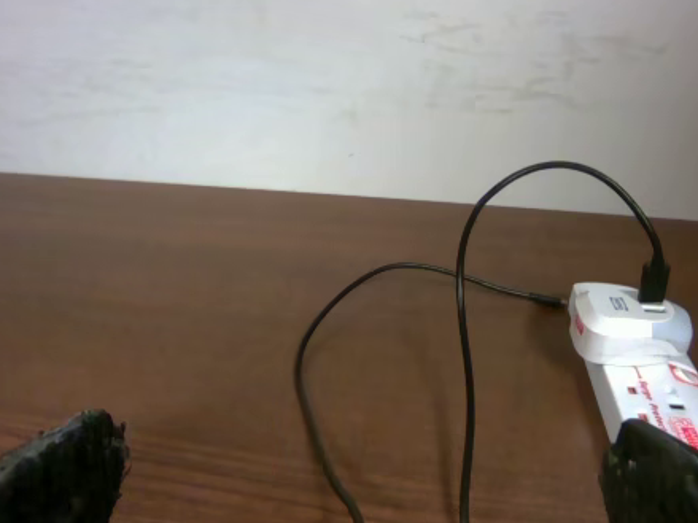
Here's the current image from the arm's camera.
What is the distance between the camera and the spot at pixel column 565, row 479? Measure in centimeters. Looks like 28.7 cm.
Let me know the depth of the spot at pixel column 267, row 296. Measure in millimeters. Approximately 445 mm.
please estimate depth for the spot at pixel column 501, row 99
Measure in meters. The depth is 0.547 m.
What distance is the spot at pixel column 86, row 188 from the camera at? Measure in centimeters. The spot at pixel column 86, row 188 sits about 65.0 cm away.
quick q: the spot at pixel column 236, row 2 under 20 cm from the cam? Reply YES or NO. NO
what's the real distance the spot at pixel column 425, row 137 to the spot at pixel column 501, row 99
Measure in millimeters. 92 mm
